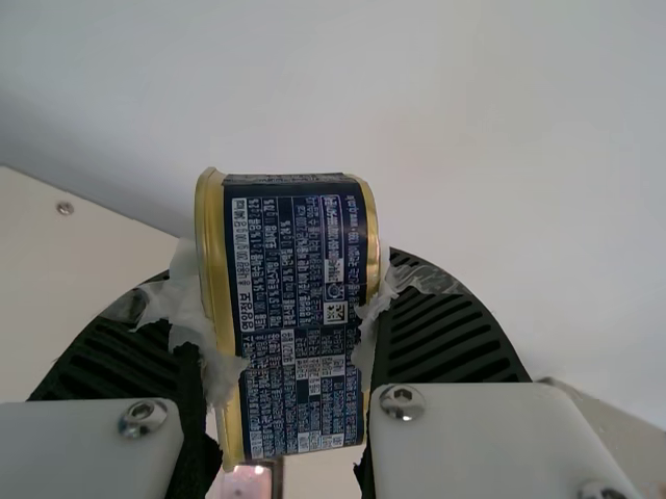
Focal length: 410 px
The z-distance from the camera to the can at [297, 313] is 105 mm.
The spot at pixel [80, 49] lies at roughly 359 mm from the camera.
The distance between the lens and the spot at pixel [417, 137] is 441 mm.
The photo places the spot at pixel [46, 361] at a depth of 301 mm.
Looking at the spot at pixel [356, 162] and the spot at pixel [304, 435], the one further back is the spot at pixel [356, 162].
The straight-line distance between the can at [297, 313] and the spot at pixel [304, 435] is 38 mm.
